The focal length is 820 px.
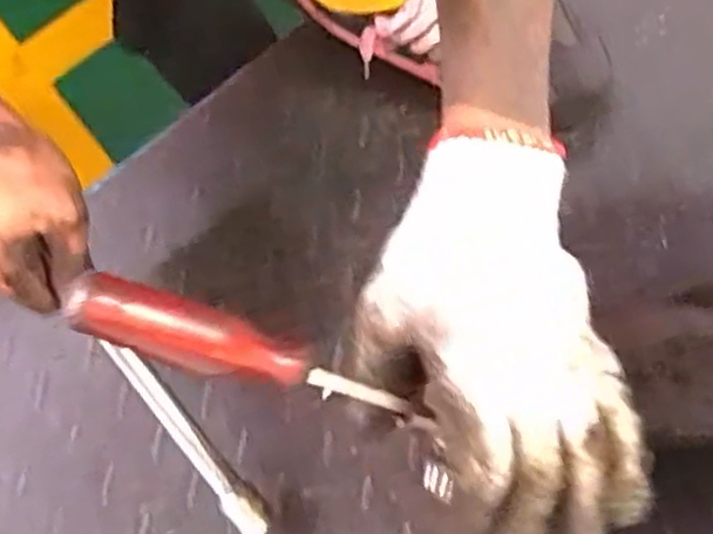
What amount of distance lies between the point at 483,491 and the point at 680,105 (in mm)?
365

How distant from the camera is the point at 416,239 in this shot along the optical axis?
37.0 cm

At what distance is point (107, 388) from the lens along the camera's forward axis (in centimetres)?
56.2

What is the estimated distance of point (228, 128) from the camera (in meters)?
0.600

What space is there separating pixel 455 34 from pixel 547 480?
0.665ft

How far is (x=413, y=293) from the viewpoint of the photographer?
14.06 inches

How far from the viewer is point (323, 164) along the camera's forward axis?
583 millimetres

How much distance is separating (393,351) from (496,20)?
157mm

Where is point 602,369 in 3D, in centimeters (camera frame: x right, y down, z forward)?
(10.9, 4.5, 34.7)

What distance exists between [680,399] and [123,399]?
13.88 inches

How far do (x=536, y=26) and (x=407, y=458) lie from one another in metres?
0.286

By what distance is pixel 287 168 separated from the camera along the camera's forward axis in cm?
58.6

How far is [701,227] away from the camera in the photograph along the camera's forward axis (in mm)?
533

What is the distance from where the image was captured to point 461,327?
337 mm

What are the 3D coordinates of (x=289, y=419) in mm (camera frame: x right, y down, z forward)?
(-40, 99, 543)

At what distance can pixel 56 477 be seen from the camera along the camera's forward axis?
560 millimetres

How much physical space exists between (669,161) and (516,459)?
30.9 centimetres

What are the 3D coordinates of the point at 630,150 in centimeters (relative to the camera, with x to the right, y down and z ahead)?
(19.3, -8.2, 54.7)
